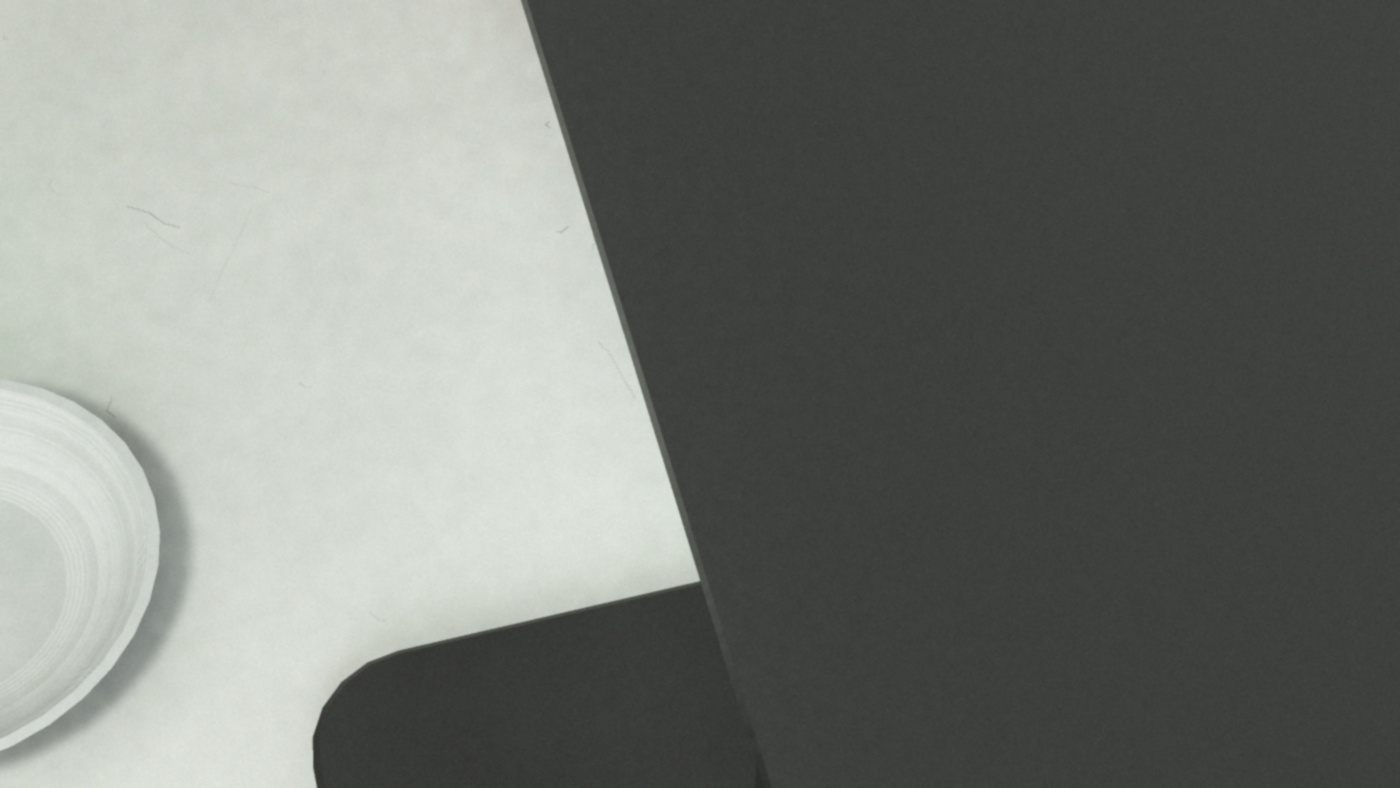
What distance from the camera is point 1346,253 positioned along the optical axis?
5.14 inches

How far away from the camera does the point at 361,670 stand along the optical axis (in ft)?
1.802

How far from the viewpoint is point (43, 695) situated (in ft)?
1.785

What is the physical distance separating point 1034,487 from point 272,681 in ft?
1.272

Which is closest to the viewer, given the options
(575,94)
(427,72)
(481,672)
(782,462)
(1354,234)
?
(1354,234)

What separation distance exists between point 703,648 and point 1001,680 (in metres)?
0.333

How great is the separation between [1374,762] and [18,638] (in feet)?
1.538

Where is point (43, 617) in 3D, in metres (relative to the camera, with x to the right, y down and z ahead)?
(-0.163, 0.056, 0.562)

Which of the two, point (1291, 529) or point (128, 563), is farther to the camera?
point (128, 563)

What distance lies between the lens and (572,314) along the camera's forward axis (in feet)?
2.038

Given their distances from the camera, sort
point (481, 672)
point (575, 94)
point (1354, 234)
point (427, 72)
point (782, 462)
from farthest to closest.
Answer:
1. point (427, 72)
2. point (481, 672)
3. point (575, 94)
4. point (782, 462)
5. point (1354, 234)

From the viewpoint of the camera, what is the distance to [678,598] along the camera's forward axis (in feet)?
1.841

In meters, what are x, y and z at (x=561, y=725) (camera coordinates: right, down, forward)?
(-0.033, 0.079, 0.541)

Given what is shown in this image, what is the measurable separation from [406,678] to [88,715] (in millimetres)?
79

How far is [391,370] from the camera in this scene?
0.610 meters

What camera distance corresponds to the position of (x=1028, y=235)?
186 millimetres

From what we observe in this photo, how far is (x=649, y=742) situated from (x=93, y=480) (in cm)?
15.9

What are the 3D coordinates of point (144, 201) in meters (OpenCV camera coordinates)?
(-0.158, -0.055, 0.641)

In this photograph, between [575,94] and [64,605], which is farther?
[64,605]

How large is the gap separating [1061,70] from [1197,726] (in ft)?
0.167

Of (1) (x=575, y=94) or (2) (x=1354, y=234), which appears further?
(1) (x=575, y=94)

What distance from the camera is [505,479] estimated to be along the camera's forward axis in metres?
0.591

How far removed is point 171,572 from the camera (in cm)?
57.4
